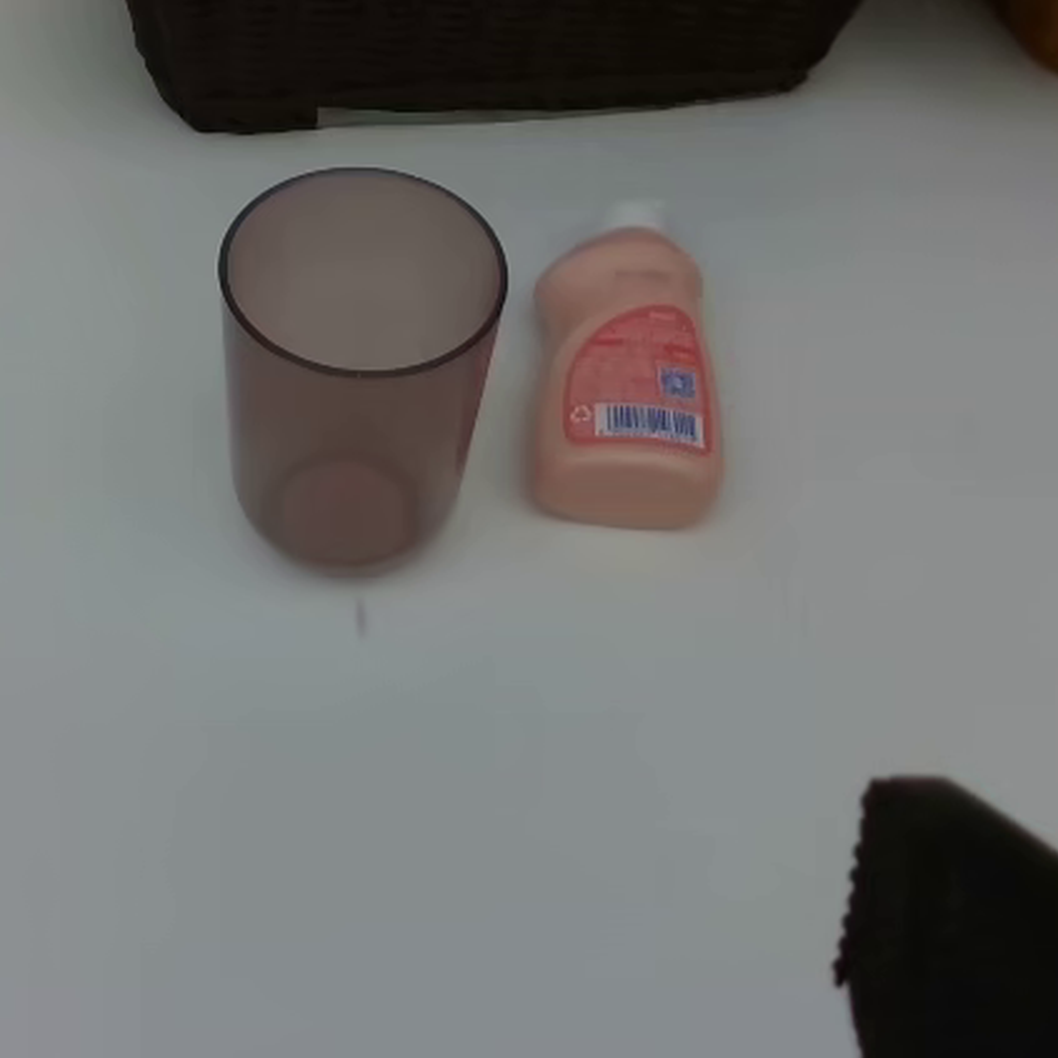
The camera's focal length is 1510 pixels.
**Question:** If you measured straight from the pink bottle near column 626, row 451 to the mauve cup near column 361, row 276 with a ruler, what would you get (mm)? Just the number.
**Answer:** 93

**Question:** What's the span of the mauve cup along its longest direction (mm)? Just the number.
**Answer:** 109

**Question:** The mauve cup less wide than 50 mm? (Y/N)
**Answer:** N

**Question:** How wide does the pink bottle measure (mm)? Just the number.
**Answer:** 47

